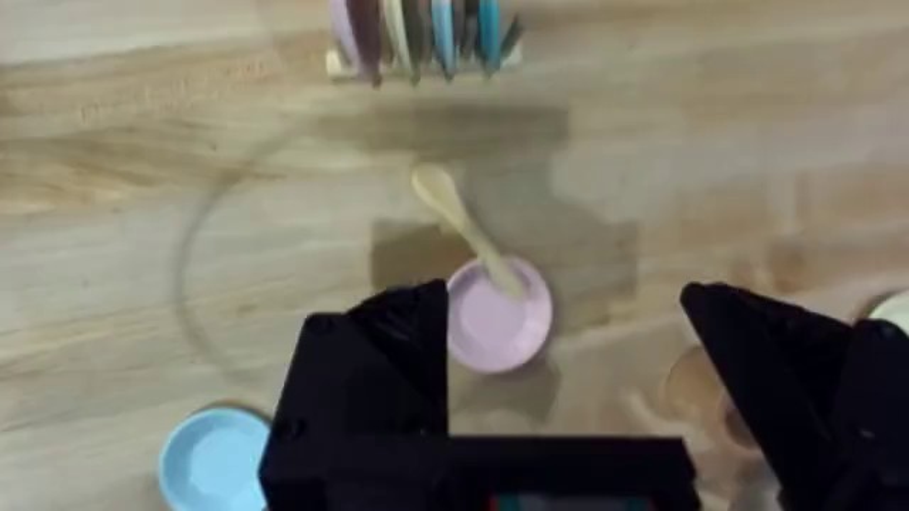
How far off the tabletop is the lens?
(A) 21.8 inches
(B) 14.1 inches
B
